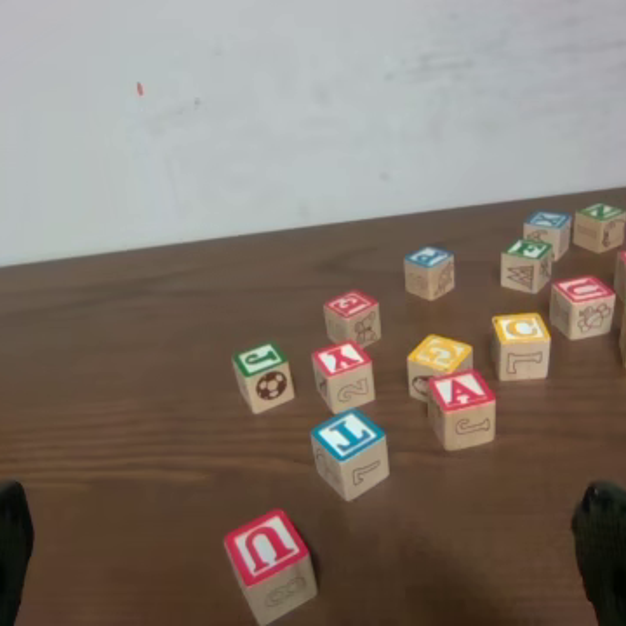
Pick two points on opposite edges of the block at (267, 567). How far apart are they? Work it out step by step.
Real size ≈ 3.0 cm
Endpoints: (239, 582), (304, 549)
Apparent size = sqrt((304 - 239)^2 + (582 - 549)^2) = 73 px
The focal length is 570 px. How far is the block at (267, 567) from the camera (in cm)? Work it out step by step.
Depth = focal length * real size / apparent size = 570 * 3.0 / 73 = 23.4 cm
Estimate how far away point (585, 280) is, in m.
0.387
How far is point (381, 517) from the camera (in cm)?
28.6
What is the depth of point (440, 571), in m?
0.256
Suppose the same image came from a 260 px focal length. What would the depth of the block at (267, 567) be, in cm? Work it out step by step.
Depth = focal length * real size / apparent size = 260 * 3.0 / 73 = 10.7 cm
